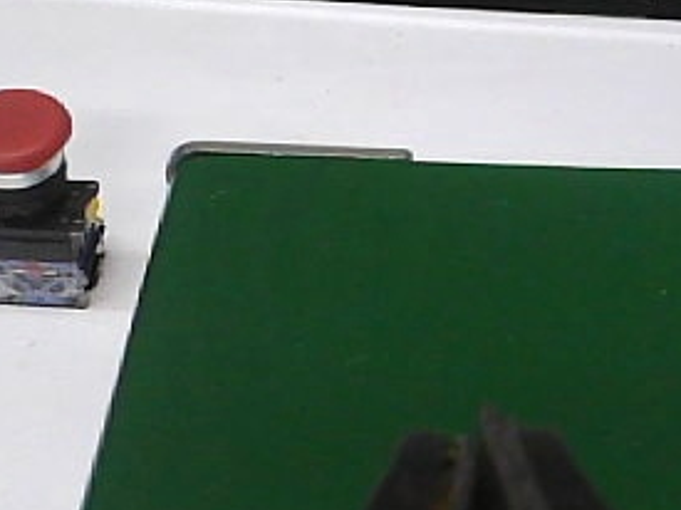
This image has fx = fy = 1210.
<question>Depth check: which is nearer the camera, the surface at (x=427, y=70) or the red button located at (x=30, y=189)?</question>
<answer>The red button located at (x=30, y=189)</answer>
<question>What is the distance between the camera and the surface at (x=417, y=201)? Report lengths in centimetres.</question>
<answer>39.1 cm</answer>
<question>Is it the surface at (x=506, y=446) or the surface at (x=132, y=159) that's closer to the camera?</question>
<answer>The surface at (x=506, y=446)</answer>
<question>What is the direct line distance between the surface at (x=417, y=201) and the red button located at (x=30, y=189)? Report lengths in centimetres.</question>
<answer>13.0 cm</answer>
<question>Report the depth value at the surface at (x=214, y=253). Report lengths in centimetres.</question>
<answer>37.9 cm</answer>
<question>how far the surface at (x=506, y=446) from the surface at (x=521, y=115)
Report lengths in centimetres.</question>
<answer>42.8 cm</answer>
<question>distance camera the surface at (x=521, y=115)
Report lengths in centimetres.</question>
<answer>52.3 cm</answer>
<question>Q: distance between the surface at (x=132, y=159) and the surface at (x=214, y=253)? Report lengths in centimetres.</question>
<answer>14.6 cm</answer>
